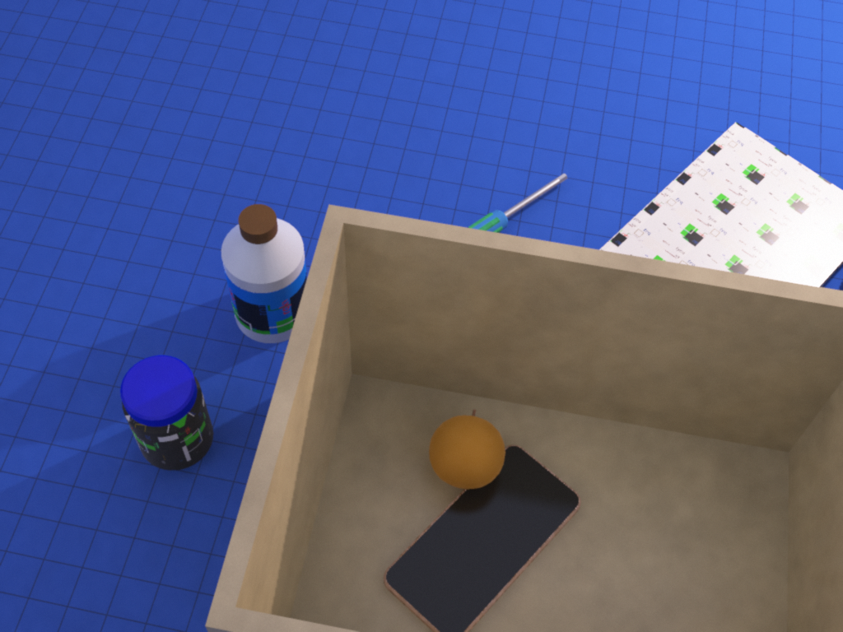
* **the jar at column 166, row 412 distance from lens:** 32.0 inches
* **the screwdriver at column 500, row 218 behind the bottle at column 264, row 273 (depth):** 5.4 inches
* **nearer item, the phone at column 482, row 544 vs the point at column 838, row 279:** the phone at column 482, row 544
* **depth excess of the point at column 717, row 355 over the point at column 265, row 514:** 6.0 inches
* **the point at column 589, row 555 range from camera:** 33.8 inches
